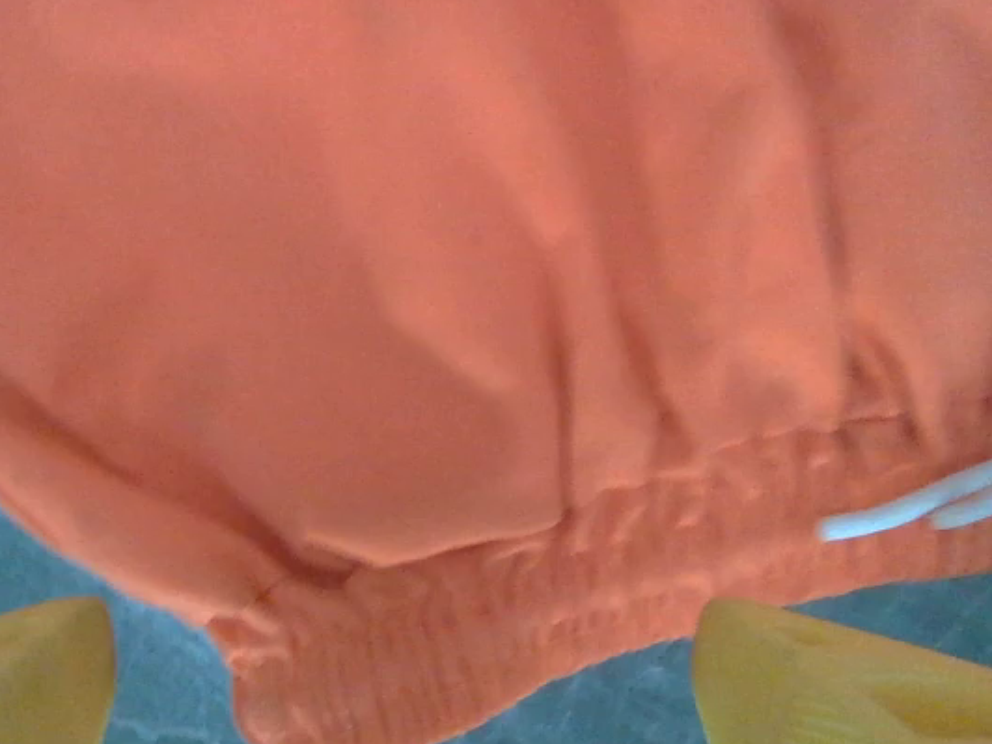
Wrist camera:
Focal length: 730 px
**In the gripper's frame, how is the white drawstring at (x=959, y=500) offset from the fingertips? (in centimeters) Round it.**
13cm right, 3cm down, 7cm forward

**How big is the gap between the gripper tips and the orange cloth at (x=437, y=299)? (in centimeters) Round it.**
8cm

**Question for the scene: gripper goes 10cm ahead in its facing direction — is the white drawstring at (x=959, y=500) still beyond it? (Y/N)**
N

